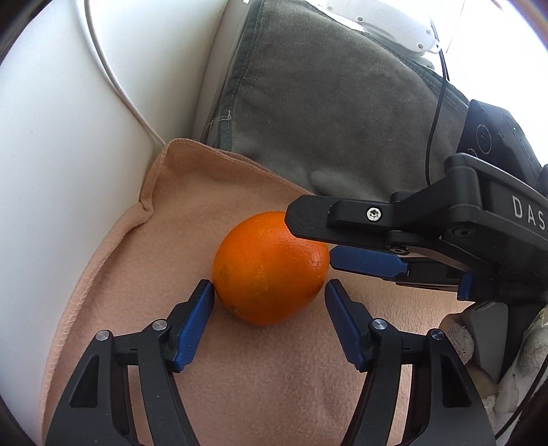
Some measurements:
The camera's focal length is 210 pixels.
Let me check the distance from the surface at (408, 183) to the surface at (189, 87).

Measured point to point, the surface at (408, 183) and the surface at (189, 87) are 0.240 m apart.

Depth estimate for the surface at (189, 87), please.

The distance from the camera to the surface at (189, 87) is 0.145 m.

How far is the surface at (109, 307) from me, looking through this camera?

The range from the camera to the surface at (109, 307) is 0.091 m.

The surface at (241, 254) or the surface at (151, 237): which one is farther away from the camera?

Ranking the surface at (241, 254) and the surface at (151, 237) by depth, the farther comes out as the surface at (151, 237).

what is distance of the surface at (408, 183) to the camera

The depth of the surface at (408, 183) is 0.194 m.

